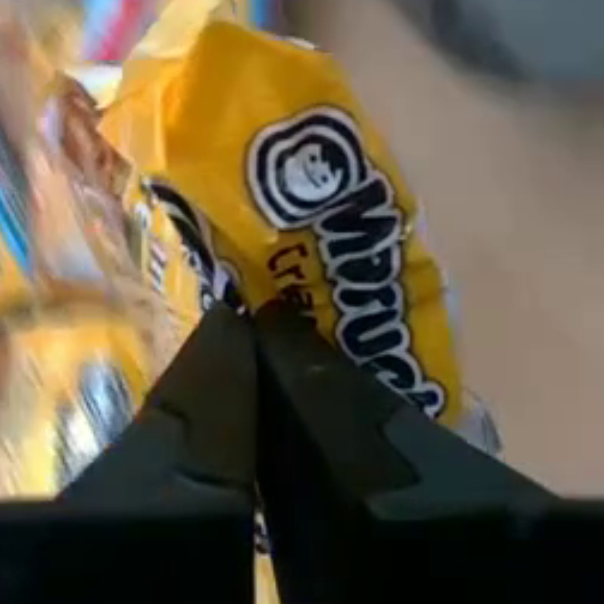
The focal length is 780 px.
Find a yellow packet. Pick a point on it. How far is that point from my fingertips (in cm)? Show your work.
Where the fingertips would meet: at (273, 338), depth: about 10.9 cm
Yellow packet: at (238, 128), depth: about 9.9 cm
Forward = object depth - fingertip depth = 9.9 - 10.9 = -1.0 cm
Right of the fingertips: about -0.5 cm
Down from the fingertips: about -2.8 cm
Distance = sqrt(forward^2 + right^2 + down^2) = sqrt((-1.0)^2 + (-0.5)^2 + (-2.8)^2) = 3.0 cm
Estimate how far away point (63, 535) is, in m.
0.04
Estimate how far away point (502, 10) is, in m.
0.24
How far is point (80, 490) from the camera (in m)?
0.06
